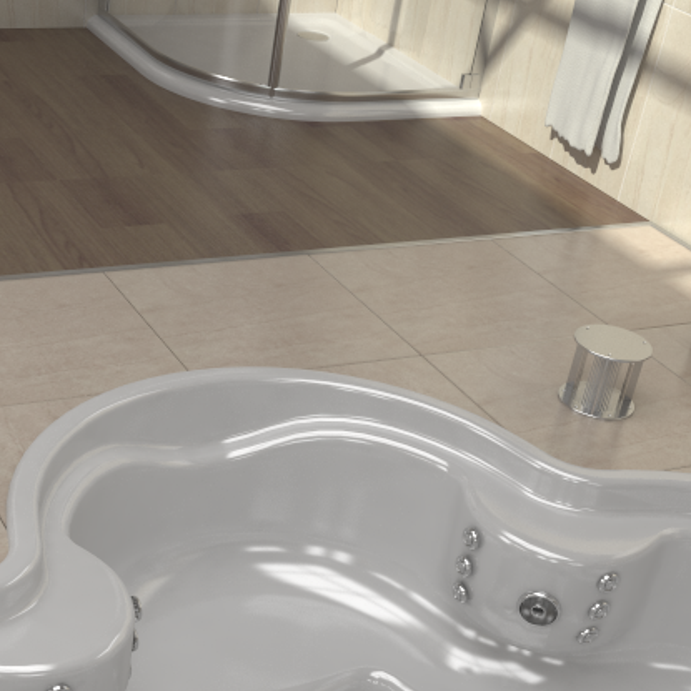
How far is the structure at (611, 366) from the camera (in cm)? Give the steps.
Opposite edges: (617, 327), (594, 417)
Actual span ≈ 18.2 cm
Span in pixels = sqrt((617 - 594)^2 + (417 - 327)^2) = 93 px
Focal length ≈ 1480 px
Depth = focal length * actual span / span in pixels = 1480 * 18.2 / 93 = 289.6 cm
